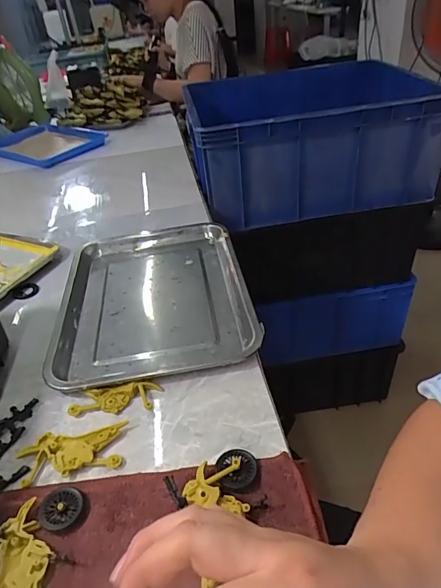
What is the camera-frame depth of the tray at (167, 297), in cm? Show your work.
Edge pixels: (43, 364), (263, 326)
Actual span across the line of sight: about 32.7 cm
Span in pixels = sqrt((263 - 43)^2 + (364 - 326)^2) = 223 px
Focal length: about 430 px
Distance from the camera = focal length * actual span / span in pixels = 430 * 32.7 / 223 = 63.1 cm
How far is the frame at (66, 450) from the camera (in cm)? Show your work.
Edge pixels: (17, 455), (121, 434)
Actual span across the line of sight: about 10.5 cm
Span in pixels = sqrt((121 - 17)^2 + (455 - 434)^2) = 106 px
Distance from the camera = focal length * actual span / span in pixels = 430 * 10.5 / 106 = 42.6 cm
